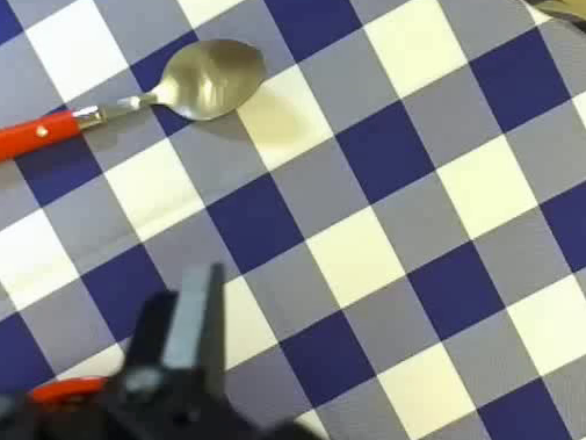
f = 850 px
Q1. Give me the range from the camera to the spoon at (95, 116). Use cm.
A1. roughly 45.5 cm

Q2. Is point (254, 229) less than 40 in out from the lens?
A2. yes

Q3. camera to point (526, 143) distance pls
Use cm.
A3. roughly 46.0 cm

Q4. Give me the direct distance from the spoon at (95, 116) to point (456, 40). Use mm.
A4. roughly 197 mm

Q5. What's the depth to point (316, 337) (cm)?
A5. roughly 48.1 cm

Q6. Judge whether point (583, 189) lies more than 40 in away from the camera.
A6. no

